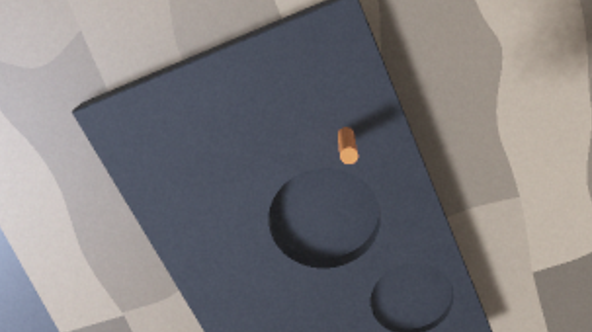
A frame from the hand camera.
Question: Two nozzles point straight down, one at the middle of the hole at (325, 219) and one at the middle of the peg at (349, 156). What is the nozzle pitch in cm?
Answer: 3.5

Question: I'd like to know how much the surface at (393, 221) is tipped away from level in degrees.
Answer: 0

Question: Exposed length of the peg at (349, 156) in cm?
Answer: 1.9

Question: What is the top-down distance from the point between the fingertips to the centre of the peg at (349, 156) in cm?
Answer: 2.6

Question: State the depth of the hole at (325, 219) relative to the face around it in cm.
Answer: 0.7

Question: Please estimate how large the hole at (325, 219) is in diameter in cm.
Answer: 4.2

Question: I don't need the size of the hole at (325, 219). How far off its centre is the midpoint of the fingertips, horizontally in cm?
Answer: 1.3

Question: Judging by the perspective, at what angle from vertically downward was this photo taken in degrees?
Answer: 24

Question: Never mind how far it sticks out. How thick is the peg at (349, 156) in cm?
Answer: 0.6

